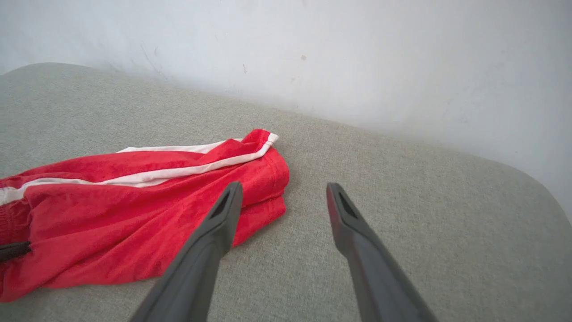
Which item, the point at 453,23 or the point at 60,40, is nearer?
the point at 453,23

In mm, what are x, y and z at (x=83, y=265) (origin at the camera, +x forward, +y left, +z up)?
(181, 170, -89)

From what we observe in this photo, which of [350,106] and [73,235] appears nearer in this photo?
[73,235]

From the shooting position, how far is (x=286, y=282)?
195 millimetres

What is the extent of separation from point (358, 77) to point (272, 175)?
267mm

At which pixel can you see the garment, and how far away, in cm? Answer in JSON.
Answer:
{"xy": [111, 215], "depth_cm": 20.9}

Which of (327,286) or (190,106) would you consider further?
(190,106)

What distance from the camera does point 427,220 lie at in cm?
24.8

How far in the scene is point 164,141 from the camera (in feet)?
0.986

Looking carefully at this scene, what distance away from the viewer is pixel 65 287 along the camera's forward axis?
18.5 cm

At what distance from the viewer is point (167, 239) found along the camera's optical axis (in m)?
0.192

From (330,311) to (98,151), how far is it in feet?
1.071

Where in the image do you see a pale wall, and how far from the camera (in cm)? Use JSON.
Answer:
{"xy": [358, 53], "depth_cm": 35.9}

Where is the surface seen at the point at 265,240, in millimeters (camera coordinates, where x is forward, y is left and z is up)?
(217, 18, -79)

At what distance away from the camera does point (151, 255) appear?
0.185 meters

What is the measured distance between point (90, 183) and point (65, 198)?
0.024 m

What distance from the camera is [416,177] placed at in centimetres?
29.0

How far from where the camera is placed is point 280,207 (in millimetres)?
229

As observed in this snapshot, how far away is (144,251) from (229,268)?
73mm
